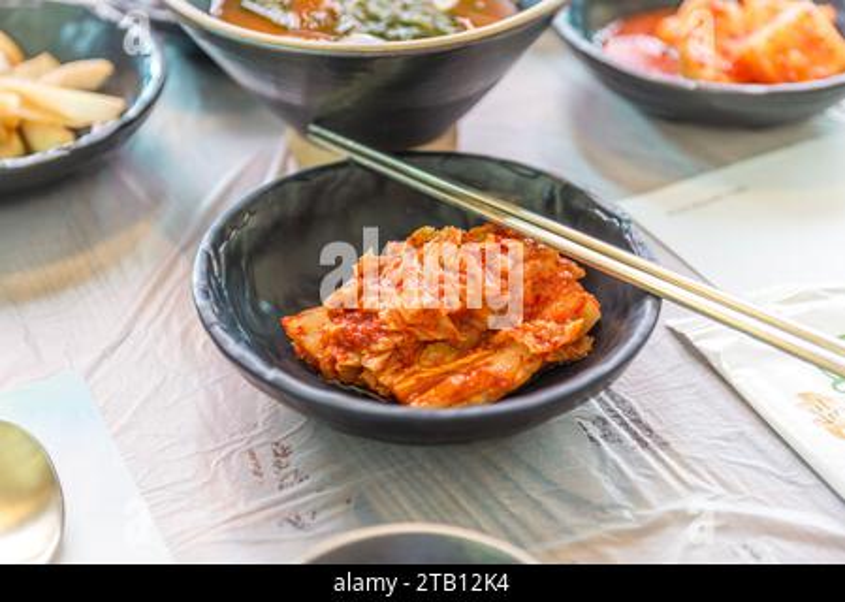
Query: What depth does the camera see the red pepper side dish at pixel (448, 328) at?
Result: Looks like 38.7 cm.
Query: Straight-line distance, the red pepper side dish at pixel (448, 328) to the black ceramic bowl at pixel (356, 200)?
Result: Around 7.6 cm, point to point.
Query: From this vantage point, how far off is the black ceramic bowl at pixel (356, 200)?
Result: 44.8 cm, roughly.
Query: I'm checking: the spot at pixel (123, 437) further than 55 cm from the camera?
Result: no
